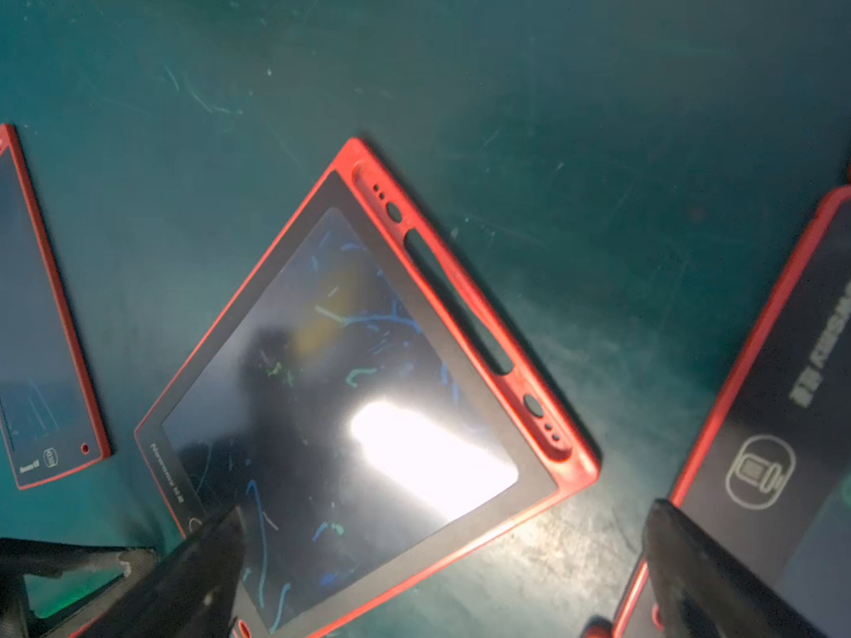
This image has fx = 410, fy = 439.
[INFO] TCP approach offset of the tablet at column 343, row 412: 0.078 m
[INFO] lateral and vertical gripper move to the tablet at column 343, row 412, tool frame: left 0.045 m and down 0.031 m
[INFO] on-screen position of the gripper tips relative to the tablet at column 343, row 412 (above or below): below
